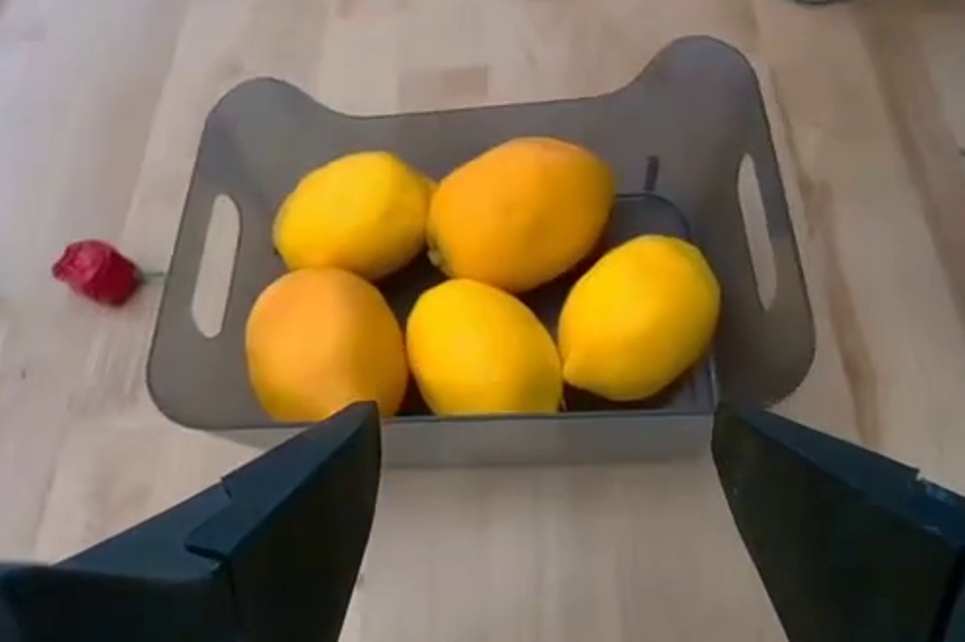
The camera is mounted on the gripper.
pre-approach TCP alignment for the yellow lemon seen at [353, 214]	Left by 6.4 cm and up by 1.4 cm.
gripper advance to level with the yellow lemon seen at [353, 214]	14.8 cm.
